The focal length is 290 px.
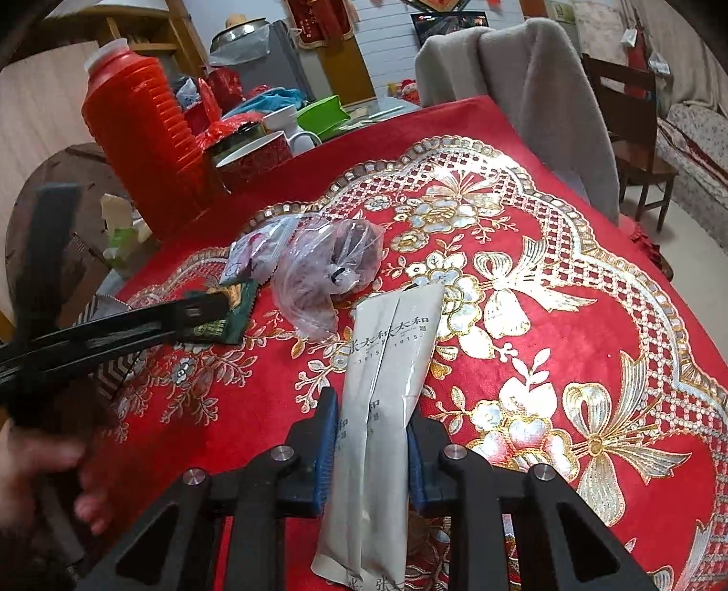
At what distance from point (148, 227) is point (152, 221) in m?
0.067

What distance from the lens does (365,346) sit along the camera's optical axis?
117 mm

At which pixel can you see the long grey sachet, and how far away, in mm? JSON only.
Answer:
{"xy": [383, 413], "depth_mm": 92}

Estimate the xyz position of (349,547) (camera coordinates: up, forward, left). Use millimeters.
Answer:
(-81, 69, 5)

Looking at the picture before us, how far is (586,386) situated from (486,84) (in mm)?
422

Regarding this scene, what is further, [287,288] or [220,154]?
[220,154]

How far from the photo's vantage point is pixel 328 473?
7.3 centimetres

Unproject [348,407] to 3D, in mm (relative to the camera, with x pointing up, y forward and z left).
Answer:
(-41, 103, 6)

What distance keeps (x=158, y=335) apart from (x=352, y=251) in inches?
4.59

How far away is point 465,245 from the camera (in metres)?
0.192

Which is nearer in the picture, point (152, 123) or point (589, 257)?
point (589, 257)

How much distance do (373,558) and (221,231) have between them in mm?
326

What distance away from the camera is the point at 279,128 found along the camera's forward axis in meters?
0.311

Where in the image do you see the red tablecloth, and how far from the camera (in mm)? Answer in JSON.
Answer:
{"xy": [598, 318], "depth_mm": 123}

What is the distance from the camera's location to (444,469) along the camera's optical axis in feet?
0.228

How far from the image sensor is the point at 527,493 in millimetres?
57

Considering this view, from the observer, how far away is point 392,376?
0.327 feet

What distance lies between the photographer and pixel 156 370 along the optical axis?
200mm

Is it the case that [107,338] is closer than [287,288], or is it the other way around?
[107,338]
